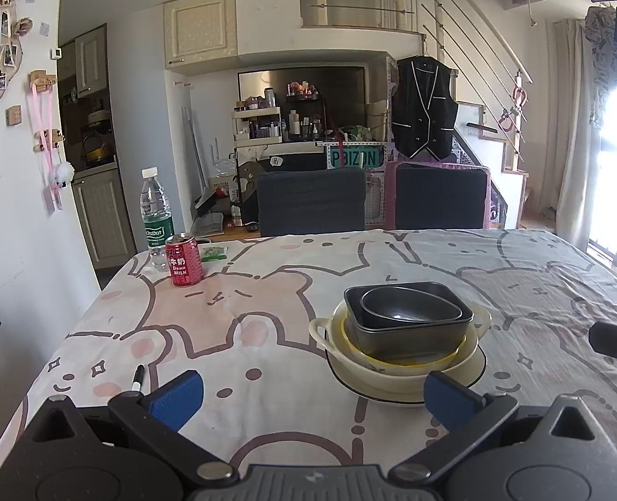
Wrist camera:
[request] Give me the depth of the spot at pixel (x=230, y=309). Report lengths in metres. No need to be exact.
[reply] Its depth is about 0.54 metres.
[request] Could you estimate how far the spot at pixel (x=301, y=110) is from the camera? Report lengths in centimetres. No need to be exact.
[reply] Approximately 224 centimetres.
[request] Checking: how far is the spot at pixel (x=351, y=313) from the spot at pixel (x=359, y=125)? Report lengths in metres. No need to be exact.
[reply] Somewhere around 2.20 metres.
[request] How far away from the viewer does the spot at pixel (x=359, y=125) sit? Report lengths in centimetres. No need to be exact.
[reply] That's 229 centimetres.
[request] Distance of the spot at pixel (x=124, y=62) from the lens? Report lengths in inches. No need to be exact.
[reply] The camera is 70 inches from the spot at pixel (x=124, y=62).
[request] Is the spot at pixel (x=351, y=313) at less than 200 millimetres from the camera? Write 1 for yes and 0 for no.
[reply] 0
